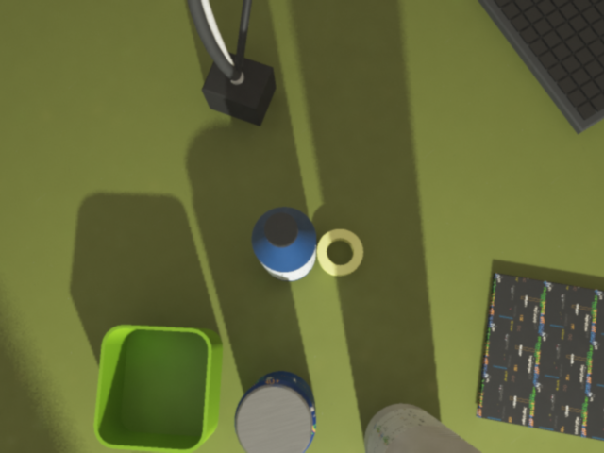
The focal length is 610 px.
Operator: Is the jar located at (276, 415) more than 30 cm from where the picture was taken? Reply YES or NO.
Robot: YES
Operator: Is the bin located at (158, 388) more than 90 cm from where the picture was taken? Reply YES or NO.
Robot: NO
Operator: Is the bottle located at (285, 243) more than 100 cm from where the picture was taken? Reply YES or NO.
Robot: NO
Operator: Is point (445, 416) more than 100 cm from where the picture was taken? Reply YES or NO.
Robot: NO
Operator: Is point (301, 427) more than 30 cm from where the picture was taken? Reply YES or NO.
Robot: YES
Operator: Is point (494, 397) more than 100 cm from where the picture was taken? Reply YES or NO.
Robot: NO
